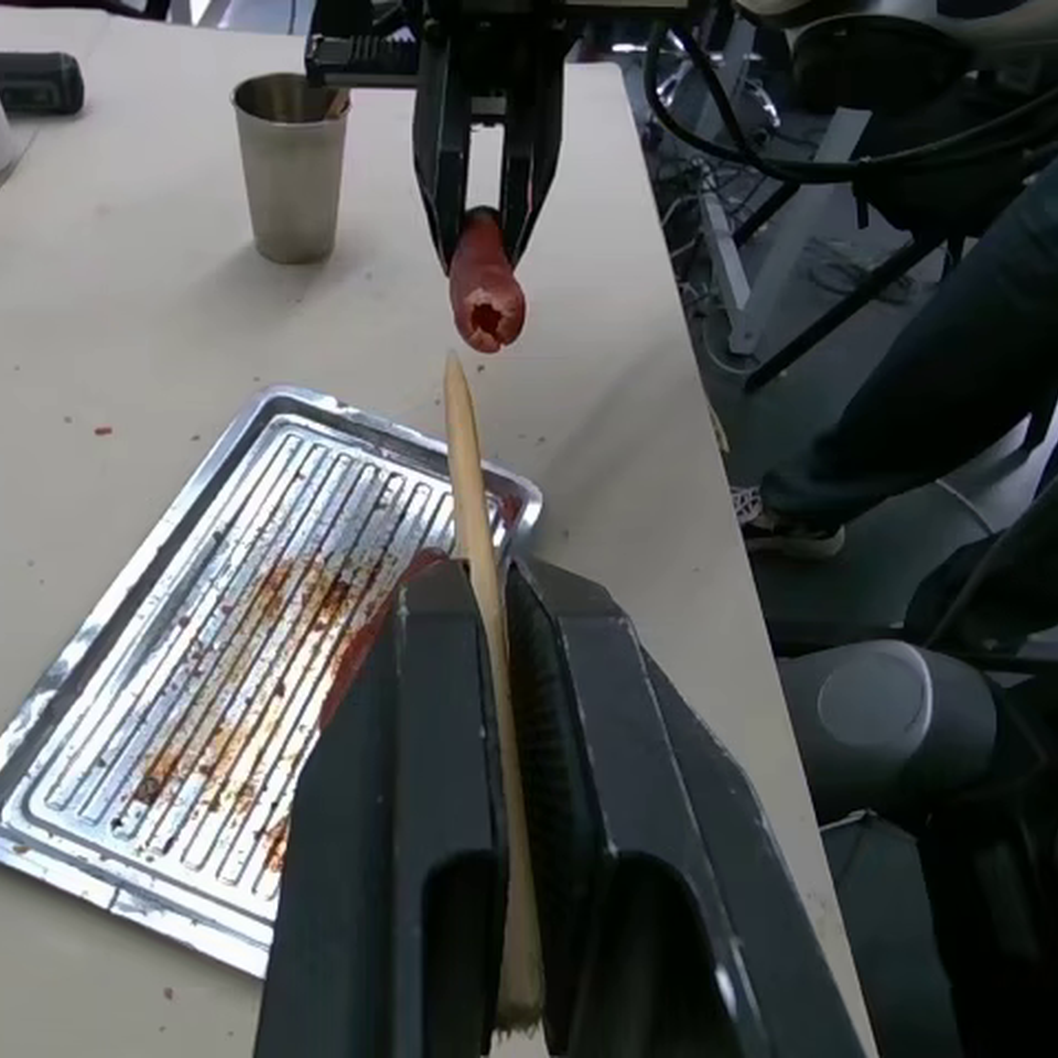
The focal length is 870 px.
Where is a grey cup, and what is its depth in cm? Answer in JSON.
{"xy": [292, 166], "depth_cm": 43.2}
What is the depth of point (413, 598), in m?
0.080
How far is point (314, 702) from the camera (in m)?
0.303
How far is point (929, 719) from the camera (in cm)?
40.2
